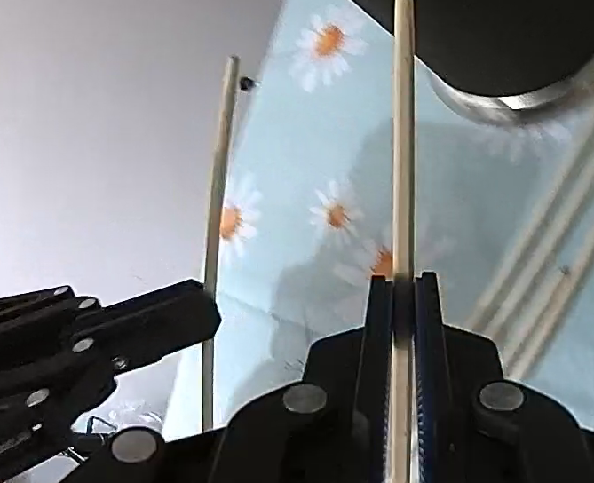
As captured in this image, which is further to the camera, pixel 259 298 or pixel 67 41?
pixel 67 41

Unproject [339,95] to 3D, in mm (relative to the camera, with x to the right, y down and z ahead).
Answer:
(24, -86, 314)

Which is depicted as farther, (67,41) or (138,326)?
(67,41)

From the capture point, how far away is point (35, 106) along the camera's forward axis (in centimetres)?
123.3

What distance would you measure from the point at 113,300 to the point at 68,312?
4.470 feet

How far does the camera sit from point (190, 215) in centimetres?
162.7

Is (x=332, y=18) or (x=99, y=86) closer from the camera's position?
(x=332, y=18)

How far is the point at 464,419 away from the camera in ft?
0.253

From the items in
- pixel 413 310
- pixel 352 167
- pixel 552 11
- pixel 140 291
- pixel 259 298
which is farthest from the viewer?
pixel 140 291

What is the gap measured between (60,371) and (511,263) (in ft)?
0.603

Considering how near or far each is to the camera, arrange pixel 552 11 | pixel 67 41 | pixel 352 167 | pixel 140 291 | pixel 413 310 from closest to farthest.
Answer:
pixel 413 310 < pixel 552 11 < pixel 352 167 < pixel 67 41 < pixel 140 291

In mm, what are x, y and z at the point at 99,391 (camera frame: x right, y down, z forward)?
(-71, 54, 180)

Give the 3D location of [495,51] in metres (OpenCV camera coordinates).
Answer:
(0.075, -0.073, 0.190)

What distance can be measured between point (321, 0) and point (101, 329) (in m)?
0.266

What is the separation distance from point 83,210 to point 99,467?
142.9 cm

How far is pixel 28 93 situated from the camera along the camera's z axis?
1.214 meters

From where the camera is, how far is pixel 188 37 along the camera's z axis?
1490mm

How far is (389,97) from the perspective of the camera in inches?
11.31

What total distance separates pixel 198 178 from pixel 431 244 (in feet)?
4.680

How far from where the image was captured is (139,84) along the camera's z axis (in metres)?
1.421

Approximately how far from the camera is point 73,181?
134.8cm

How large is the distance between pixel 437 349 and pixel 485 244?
15.2 cm

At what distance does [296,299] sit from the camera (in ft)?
1.001
